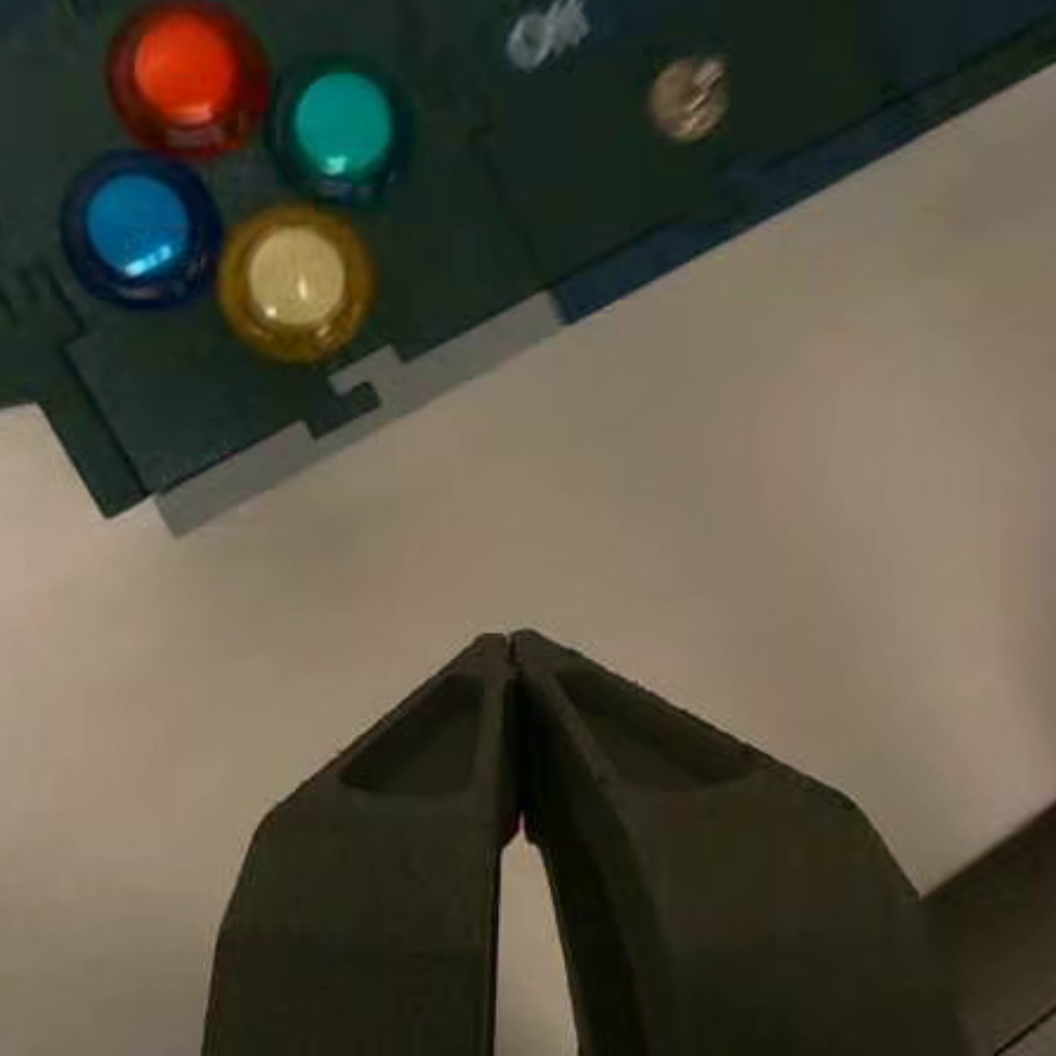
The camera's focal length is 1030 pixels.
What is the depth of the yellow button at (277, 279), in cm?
21.4
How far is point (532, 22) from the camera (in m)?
0.229
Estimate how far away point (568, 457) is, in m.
0.327
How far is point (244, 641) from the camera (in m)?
0.314
